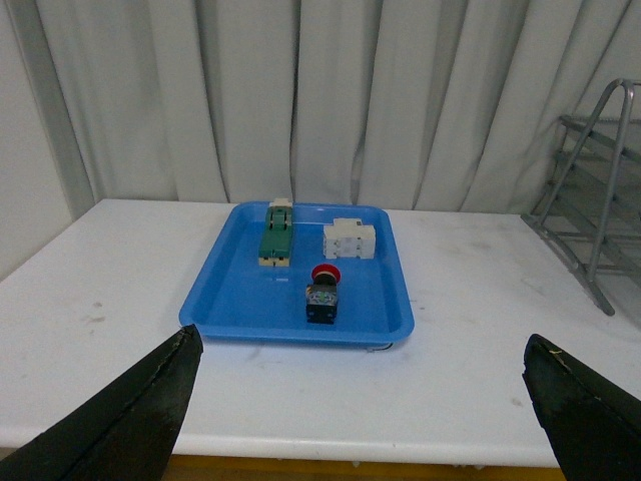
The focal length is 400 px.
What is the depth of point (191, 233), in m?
0.65
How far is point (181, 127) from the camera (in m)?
0.67
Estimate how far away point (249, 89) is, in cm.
62.7
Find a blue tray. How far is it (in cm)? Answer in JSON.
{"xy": [240, 301], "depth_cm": 51.6}
